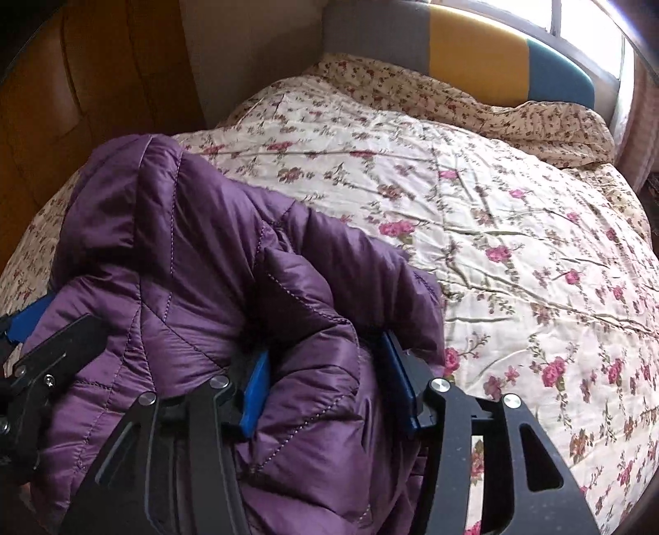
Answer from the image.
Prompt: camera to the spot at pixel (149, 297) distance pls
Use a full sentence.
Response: In this image, the depth of the spot at pixel (149, 297) is roughly 95 mm.

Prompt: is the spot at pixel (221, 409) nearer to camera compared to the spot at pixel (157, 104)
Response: Yes.

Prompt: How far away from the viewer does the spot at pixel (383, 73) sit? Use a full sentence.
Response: The depth at the spot at pixel (383, 73) is 627 mm.

